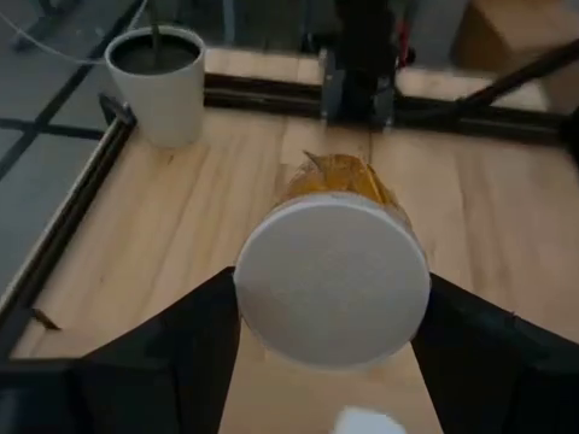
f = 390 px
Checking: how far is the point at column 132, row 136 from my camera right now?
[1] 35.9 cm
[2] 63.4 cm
2
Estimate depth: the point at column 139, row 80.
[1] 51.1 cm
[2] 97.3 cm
1
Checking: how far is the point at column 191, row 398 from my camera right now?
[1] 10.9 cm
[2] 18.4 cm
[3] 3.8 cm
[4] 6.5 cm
4
